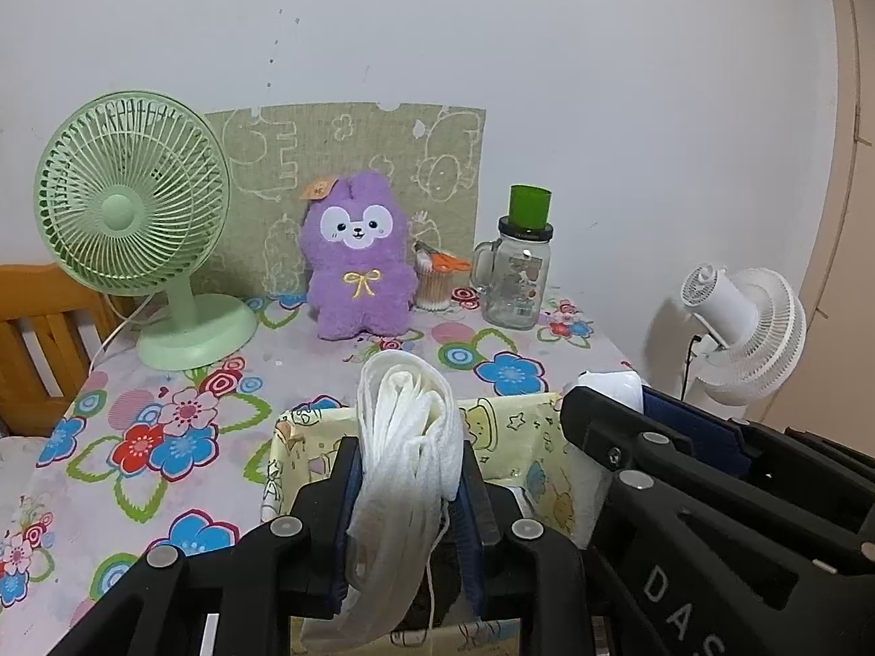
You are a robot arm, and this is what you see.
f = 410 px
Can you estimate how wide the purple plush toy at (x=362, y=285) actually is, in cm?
12.4
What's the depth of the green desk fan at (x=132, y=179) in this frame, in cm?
28.7
